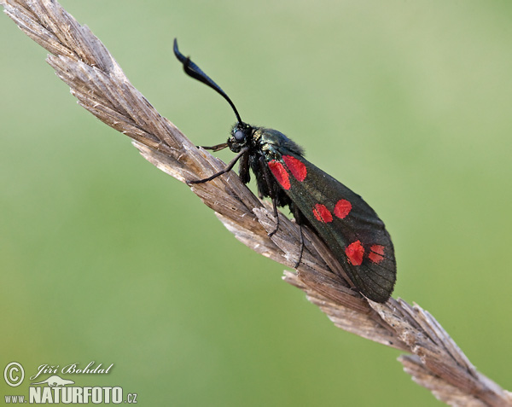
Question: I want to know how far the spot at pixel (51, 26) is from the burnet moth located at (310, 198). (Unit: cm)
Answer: Around 1.9 cm, point to point.

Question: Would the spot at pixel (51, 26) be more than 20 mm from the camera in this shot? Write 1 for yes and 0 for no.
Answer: 1

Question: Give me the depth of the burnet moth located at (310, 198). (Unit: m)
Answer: 0.045 m from the camera.

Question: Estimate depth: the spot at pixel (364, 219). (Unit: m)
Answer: About 0.044 m from the camera.

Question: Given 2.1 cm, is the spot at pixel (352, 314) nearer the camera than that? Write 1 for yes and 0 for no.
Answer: 0

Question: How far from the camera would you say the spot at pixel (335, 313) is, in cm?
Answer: Approximately 3.8 cm.

